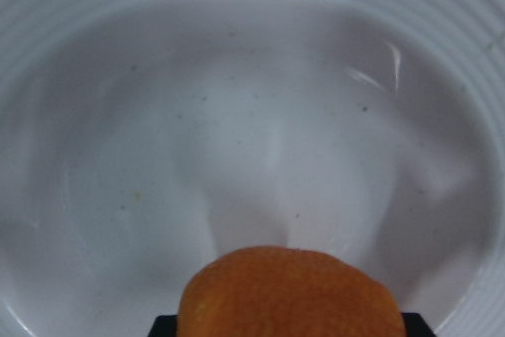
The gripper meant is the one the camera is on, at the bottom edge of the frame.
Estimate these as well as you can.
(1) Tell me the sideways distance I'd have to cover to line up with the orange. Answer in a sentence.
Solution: The left/right displacement of the orange relative to the tool tip is 4 millimetres left.
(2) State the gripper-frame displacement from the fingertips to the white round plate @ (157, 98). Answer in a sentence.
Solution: My fingers reach the white round plate once I move 41 millimetres left, 81 millimetres up and 6 millimetres back.
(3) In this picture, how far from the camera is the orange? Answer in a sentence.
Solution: The distance between the lens and the orange is 113 millimetres.
